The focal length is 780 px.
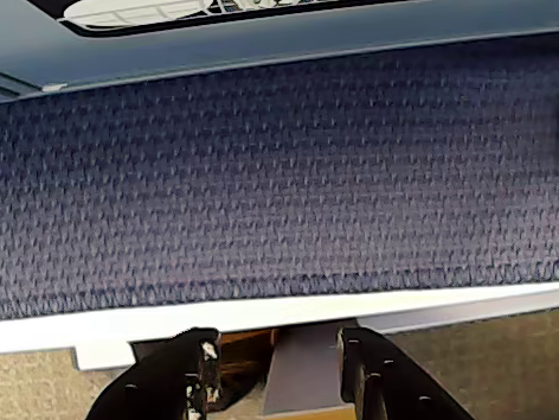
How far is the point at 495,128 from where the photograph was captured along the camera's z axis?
0.905ft

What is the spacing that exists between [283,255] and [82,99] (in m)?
0.092

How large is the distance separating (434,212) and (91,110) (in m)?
0.128

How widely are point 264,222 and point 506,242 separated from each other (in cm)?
8.8

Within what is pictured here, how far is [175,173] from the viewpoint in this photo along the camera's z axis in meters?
0.279

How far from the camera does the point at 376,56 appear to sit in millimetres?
273

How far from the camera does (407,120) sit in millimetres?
276

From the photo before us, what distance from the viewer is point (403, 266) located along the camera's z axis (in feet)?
0.926

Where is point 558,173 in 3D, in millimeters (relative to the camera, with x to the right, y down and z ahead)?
(101, -13, 278)

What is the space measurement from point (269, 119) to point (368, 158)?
0.038 m

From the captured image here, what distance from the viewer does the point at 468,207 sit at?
11.01 inches

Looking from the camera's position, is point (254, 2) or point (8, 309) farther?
point (8, 309)

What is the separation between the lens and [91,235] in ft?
0.926

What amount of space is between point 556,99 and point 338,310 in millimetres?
113

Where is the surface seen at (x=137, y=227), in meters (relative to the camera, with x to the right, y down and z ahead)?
(-0.051, 0.006, 0.281)

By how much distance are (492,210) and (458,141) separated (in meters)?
0.028

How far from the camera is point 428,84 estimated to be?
0.898 feet

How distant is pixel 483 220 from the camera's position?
0.280 m

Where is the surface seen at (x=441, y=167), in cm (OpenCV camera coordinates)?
(5.8, -1.5, 27.8)
